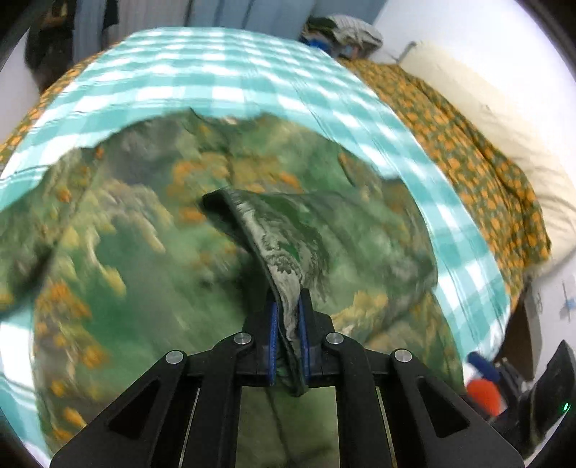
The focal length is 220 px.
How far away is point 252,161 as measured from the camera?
0.996 feet

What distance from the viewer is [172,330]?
0.16 meters

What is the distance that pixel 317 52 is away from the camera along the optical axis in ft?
3.42

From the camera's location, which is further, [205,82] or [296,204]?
[205,82]

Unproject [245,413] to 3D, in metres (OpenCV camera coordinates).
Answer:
(-0.034, 0.145, 0.142)

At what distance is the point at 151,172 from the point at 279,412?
29.9cm

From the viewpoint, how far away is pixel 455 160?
0.66 m

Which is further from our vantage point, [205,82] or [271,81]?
[271,81]

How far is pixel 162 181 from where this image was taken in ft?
0.79

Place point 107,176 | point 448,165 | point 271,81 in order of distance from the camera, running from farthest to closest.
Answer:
point 448,165 → point 271,81 → point 107,176

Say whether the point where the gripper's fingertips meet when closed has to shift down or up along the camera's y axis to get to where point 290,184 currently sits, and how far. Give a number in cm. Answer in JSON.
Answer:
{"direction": "up", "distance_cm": 11.0}

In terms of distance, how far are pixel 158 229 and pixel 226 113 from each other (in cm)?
29.7

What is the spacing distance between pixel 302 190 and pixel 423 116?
88.1 cm

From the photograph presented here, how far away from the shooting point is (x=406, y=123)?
74.6 centimetres

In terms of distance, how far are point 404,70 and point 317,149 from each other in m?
1.48

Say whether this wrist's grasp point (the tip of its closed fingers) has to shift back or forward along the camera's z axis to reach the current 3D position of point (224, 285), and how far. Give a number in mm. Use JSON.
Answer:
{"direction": "forward", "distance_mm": 77}

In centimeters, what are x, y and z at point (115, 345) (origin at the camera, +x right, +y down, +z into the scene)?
(-14.9, 9.3, 13.6)

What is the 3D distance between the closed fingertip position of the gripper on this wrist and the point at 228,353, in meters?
0.07

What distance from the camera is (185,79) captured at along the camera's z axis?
1.383 feet

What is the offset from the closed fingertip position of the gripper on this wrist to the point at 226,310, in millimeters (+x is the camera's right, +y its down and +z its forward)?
(-54, 31, 63)

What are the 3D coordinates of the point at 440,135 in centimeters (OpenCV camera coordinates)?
(64.7, -43.0, 70.1)

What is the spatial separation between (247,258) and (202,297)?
0.211ft

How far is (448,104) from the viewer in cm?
78.0

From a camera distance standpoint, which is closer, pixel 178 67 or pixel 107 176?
pixel 107 176

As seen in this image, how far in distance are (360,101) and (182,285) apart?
0.86 metres

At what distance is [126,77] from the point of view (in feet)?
1.22

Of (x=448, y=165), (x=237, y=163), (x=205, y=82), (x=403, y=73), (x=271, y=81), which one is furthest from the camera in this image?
(x=403, y=73)
